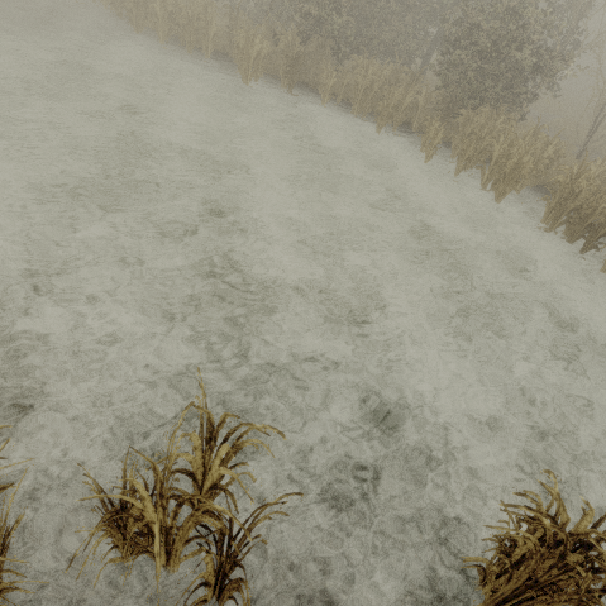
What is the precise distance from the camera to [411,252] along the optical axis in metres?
8.68

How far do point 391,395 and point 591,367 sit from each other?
4167 mm

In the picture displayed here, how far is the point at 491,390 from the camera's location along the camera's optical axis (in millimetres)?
5976

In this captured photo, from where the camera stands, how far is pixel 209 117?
1196 cm

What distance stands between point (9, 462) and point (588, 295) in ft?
35.1

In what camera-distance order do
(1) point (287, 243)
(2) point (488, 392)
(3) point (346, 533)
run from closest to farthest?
(3) point (346, 533) → (2) point (488, 392) → (1) point (287, 243)

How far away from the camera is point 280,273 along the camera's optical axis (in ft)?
23.0

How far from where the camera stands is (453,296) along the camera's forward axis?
7711mm

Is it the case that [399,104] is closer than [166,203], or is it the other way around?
[166,203]

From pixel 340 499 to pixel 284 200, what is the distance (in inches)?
262

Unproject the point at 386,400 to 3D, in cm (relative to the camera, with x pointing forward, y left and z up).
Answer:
(538, -113, -132)

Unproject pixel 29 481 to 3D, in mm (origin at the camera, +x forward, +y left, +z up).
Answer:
(3711, 2481, -1627)

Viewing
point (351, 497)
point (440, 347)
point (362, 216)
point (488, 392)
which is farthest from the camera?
point (362, 216)

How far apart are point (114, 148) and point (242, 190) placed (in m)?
2.94

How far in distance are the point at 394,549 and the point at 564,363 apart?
4.90 metres

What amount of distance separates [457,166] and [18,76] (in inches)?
485

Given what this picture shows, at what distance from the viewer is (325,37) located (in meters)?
16.0

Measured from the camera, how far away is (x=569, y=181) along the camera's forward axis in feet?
35.0

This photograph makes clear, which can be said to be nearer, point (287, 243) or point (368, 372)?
point (368, 372)

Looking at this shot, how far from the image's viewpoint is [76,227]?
6.73 meters

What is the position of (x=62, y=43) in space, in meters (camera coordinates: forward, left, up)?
(13.61, 7.76, 8.37)

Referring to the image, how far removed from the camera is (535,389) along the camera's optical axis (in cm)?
622

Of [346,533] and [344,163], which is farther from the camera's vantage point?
[344,163]
